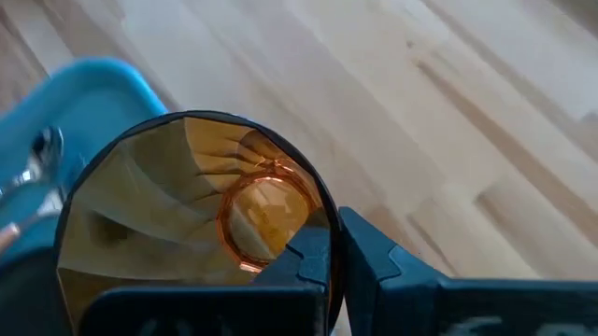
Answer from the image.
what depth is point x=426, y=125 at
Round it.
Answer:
Roughly 25 centimeters.
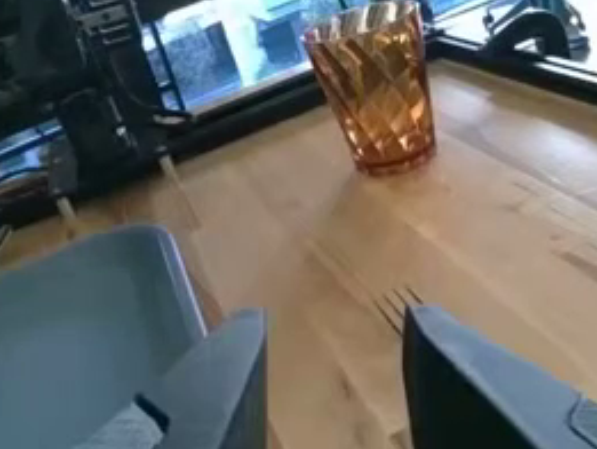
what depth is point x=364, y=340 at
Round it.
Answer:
Roughly 40 centimeters.
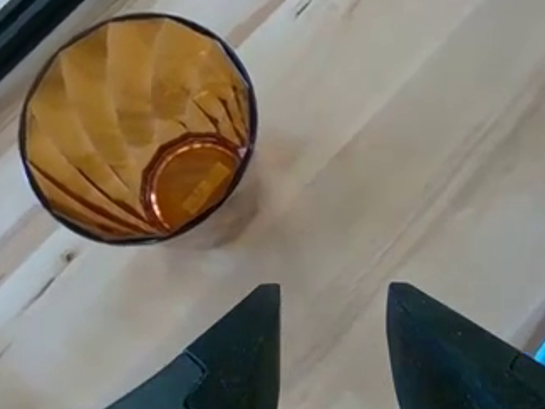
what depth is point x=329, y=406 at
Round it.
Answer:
Roughly 28 centimeters.
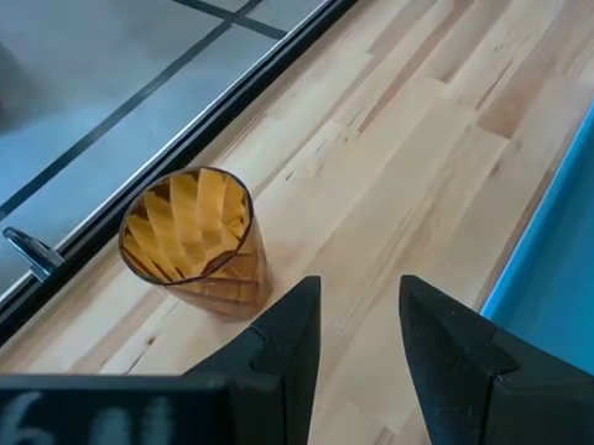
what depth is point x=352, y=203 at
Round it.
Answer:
Roughly 39 centimeters.
